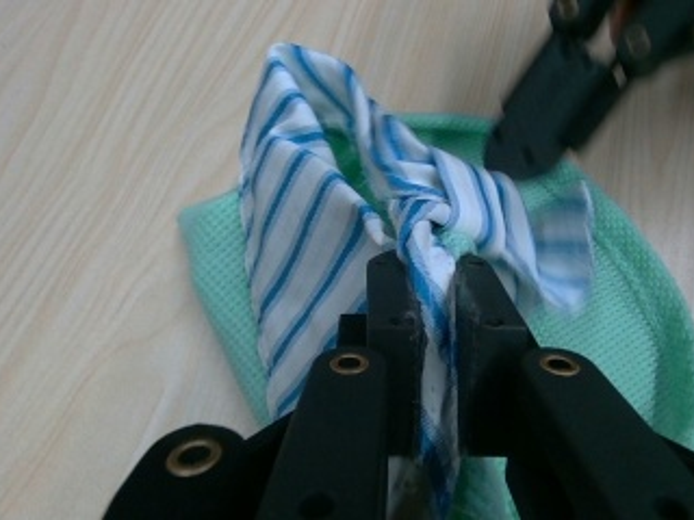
### Now find how far the spot at pixel (213, 404) is from the rounded mint-green woven cloth at (643, 326).
A. 15.4 centimeters
B. 3.2 centimeters
C. 5.4 centimeters
D. 9.1 centimeters
A

### Now find how far the spot at pixel (209, 146) is from the spot at pixel (677, 326).
A. 12.2 centimeters
B. 20.2 centimeters
C. 33.4 centimeters
B

### Now find how far the spot at pixel (413, 209) is from the spot at pixel (350, 222).
1.6 centimeters

